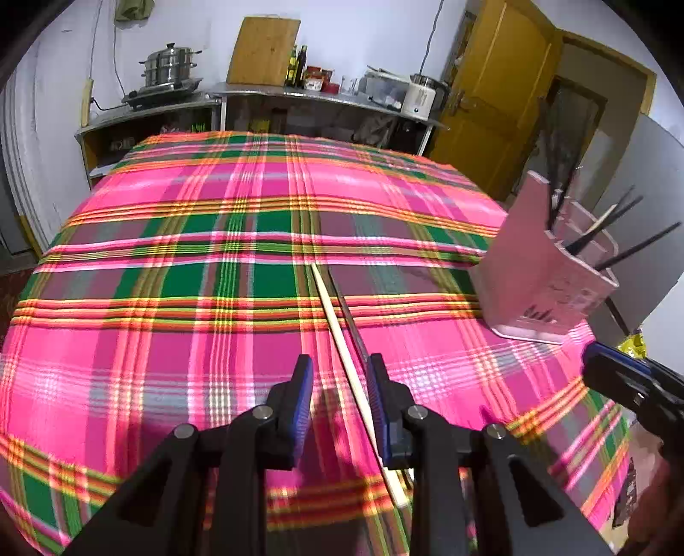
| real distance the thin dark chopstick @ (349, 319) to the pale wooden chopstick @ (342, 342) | 2.1 centimetres |
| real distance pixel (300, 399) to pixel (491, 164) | 198.6 centimetres |
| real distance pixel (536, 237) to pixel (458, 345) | 11.8 centimetres |
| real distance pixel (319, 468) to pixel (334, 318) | 10.6 centimetres |
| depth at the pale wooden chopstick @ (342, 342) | 18.2 centimetres |
